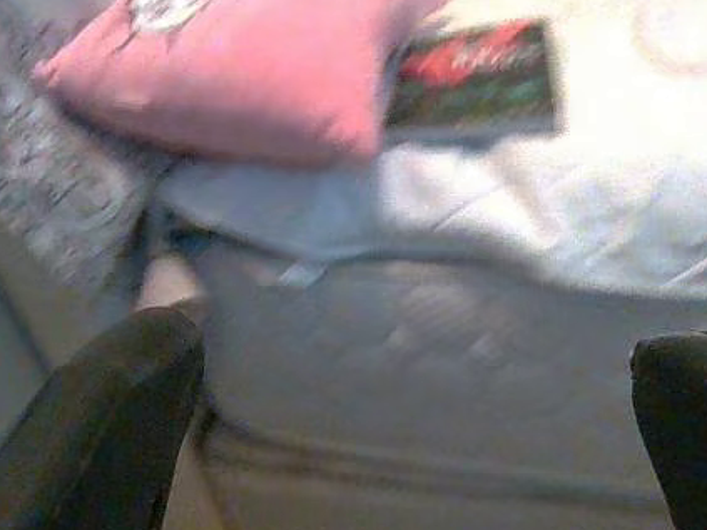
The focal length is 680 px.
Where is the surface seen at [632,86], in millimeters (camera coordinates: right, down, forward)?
(228, -145, 558)

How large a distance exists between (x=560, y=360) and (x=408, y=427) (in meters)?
0.17

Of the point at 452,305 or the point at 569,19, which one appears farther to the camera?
the point at 569,19

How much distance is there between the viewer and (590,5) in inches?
29.92

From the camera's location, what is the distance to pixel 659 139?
500 millimetres

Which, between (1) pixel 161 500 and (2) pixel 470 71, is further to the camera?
(2) pixel 470 71

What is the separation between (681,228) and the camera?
1.551 ft

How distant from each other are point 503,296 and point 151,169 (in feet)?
1.00

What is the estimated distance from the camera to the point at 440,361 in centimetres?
57.8

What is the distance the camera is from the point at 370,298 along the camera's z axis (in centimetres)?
56.7

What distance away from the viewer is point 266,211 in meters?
0.56

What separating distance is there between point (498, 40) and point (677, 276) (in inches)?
11.60

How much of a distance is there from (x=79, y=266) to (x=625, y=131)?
0.43 meters

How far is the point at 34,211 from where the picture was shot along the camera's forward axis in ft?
1.64

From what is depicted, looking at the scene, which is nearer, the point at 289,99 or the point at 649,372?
the point at 649,372

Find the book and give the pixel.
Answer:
[477,76]

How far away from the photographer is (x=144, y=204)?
572mm

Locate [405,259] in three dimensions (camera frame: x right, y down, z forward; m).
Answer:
(0.042, -0.003, 0.552)

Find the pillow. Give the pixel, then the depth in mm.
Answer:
[258, 44], 512 mm
